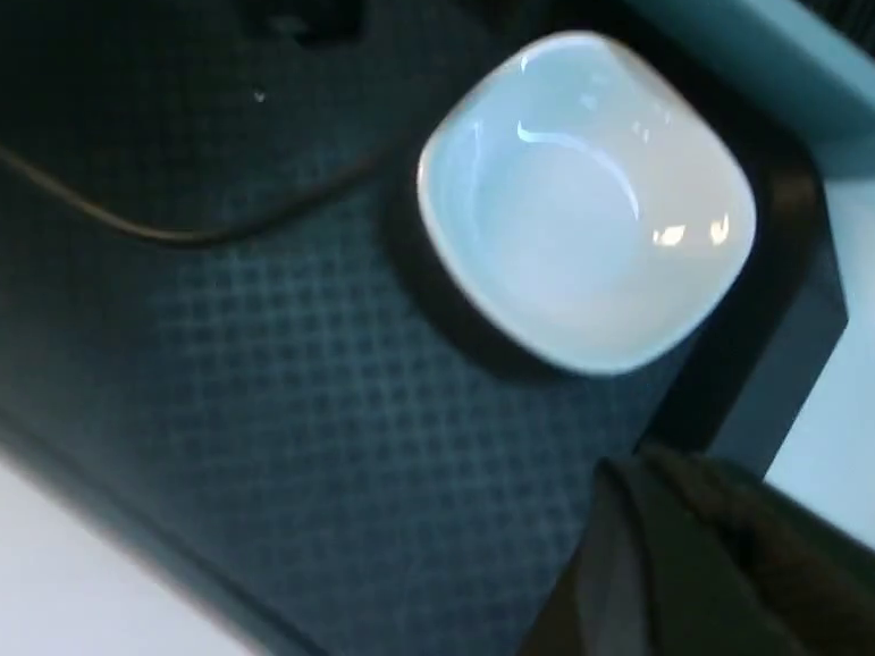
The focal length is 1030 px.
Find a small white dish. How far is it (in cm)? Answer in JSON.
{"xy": [586, 200], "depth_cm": 43.4}
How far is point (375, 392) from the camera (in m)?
0.399
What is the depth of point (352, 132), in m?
0.423
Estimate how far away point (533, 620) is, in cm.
38.9
